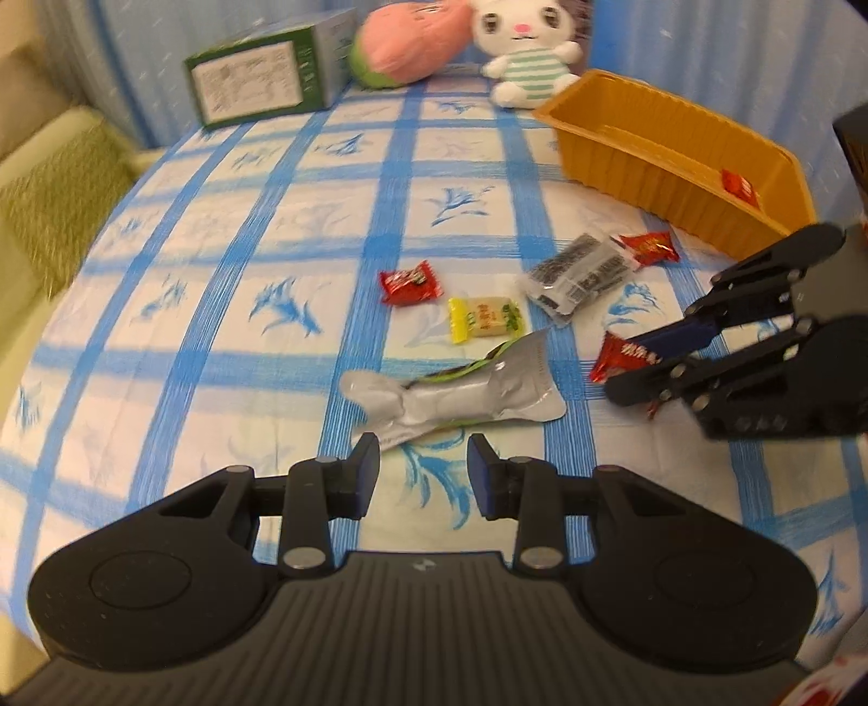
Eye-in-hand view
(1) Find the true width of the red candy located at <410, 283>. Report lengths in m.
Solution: 0.022 meters
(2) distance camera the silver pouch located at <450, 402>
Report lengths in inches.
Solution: 7.8 inches
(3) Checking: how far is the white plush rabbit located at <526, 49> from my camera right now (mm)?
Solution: 378 millimeters
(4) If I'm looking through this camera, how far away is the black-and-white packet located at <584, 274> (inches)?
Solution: 9.4 inches
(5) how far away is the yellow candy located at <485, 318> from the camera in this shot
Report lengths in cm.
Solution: 23.5 centimeters
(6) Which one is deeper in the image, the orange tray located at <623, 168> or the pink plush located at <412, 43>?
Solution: the pink plush
